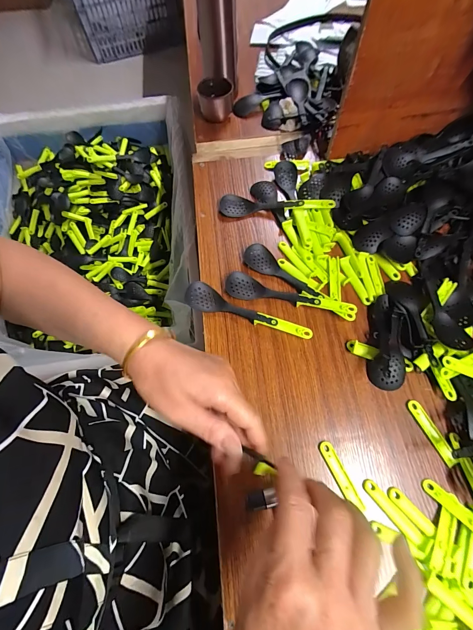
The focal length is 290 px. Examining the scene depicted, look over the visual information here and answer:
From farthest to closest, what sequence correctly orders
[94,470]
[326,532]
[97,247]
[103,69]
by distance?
[103,69]
[97,247]
[94,470]
[326,532]

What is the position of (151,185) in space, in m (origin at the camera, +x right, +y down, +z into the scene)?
(-0.264, -0.401, 0.897)

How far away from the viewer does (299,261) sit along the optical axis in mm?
428

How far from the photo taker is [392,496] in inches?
12.44

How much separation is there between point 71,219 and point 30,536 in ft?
2.82

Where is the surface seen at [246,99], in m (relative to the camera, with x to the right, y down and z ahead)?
(0.019, -0.421, 0.566)

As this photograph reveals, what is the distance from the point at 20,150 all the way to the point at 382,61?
1.08m

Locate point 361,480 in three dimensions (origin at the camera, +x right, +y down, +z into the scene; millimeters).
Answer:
(139, 185, 324)

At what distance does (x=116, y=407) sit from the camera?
0.44m

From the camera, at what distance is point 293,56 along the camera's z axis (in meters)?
0.63

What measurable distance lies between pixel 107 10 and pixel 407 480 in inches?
103.74

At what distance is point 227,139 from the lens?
1.773ft

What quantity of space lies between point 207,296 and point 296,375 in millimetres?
160

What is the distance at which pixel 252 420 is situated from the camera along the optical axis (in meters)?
0.26

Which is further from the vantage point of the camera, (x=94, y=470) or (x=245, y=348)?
(x=245, y=348)

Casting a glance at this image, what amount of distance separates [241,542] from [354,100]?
578 mm

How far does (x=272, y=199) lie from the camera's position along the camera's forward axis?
469mm

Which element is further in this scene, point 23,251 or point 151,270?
point 151,270

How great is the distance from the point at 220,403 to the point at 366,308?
0.852ft

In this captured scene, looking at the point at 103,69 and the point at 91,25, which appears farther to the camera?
the point at 103,69

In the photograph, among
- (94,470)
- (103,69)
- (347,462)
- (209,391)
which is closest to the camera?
(209,391)

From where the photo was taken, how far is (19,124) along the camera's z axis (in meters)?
0.90

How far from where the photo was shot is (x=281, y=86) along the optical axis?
574 mm
